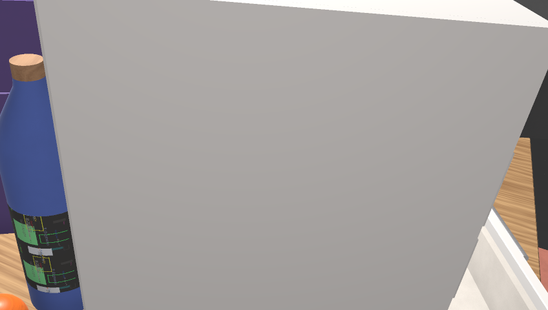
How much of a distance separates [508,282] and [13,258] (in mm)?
616

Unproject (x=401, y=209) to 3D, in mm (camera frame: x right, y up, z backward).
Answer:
(94, -40, -365)

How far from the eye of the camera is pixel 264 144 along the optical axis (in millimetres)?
328

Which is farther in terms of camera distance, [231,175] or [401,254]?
[401,254]

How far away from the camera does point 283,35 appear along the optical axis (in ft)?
0.949

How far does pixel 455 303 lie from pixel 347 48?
37.4cm

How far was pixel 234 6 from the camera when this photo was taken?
10.98 inches

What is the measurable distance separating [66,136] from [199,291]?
6.49 inches

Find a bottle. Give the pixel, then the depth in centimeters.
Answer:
(37,189), 49.8 centimeters

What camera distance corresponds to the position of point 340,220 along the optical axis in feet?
1.205

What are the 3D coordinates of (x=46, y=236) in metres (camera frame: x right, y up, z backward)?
(-0.245, -0.088, -0.531)

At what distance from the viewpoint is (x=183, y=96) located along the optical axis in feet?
1.007

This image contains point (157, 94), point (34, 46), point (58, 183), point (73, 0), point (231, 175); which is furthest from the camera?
point (34, 46)

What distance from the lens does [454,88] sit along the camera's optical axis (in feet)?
1.028

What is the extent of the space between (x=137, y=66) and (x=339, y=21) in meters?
0.123

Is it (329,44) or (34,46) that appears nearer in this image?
(329,44)

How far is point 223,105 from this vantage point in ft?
1.022

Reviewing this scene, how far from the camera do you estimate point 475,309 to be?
542 millimetres
